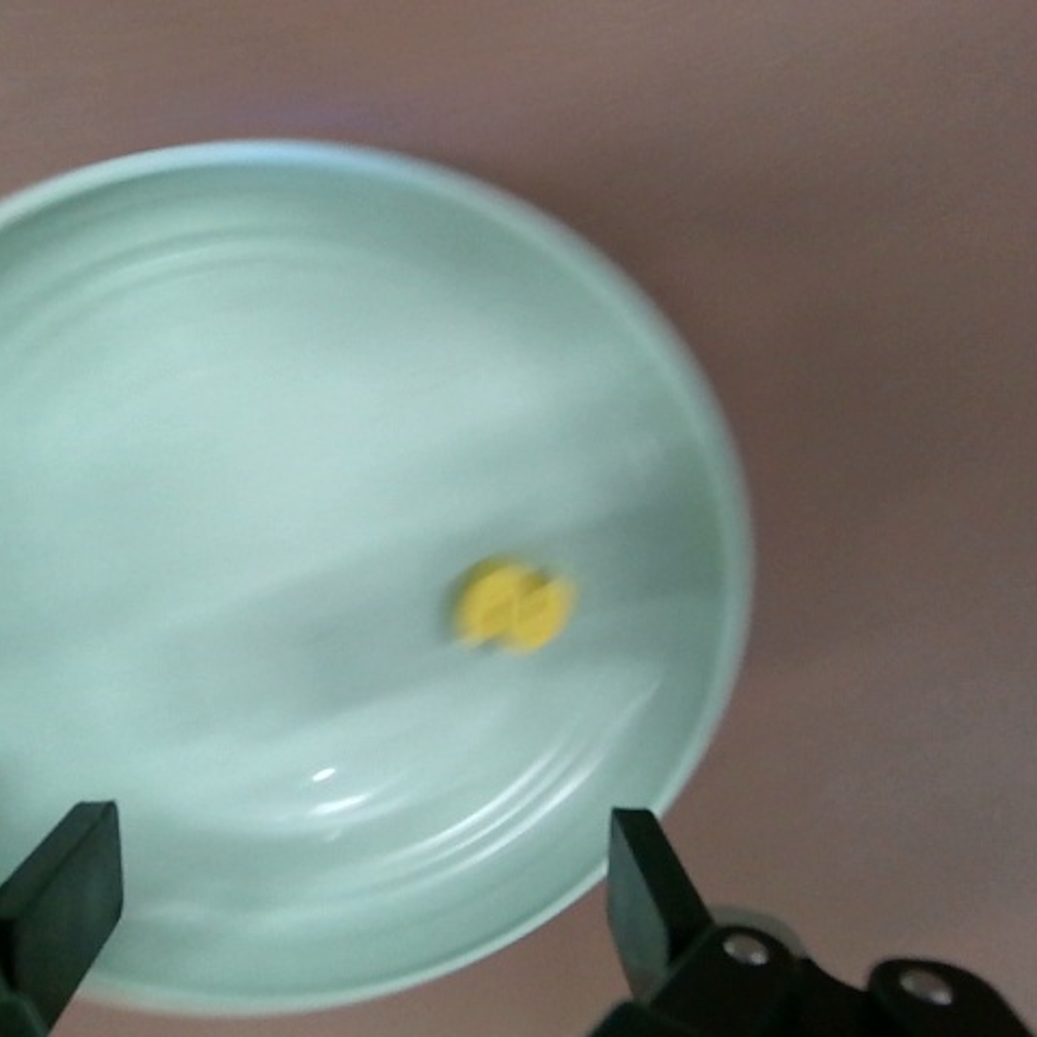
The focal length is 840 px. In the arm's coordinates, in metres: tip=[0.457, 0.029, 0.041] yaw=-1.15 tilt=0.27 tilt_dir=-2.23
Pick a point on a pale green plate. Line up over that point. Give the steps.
Pale green plate: pixel (122, 506)
Where the gripper would land: (357, 703)
Offset right in the picture ≈ -0.048 m
Offset up in the picture ≈ 0.055 m
Picture right, in the arm's axes = (cos(yaw), sin(yaw)) = (cos(-1.15), sin(-1.15)) = (0.408, -0.913)
Picture up, in the arm's axes = (-sin(yaw), cos(yaw)) = (0.913, 0.408)
Move = offset right × picture right + offset up × picture up = -0.048 × (0.408, -0.913) + 0.055 × (0.913, 0.408) = (0.031, 0.066) m
Target = tip + move = (0.457, 0.029) + (0.031, 0.066) = (0.488, 0.095) m
Length of the move = √(0.031² + 0.066²) = 0.073 m
Lined up already (within 0.02 m)? 0.073 ≥ 0.02, so no
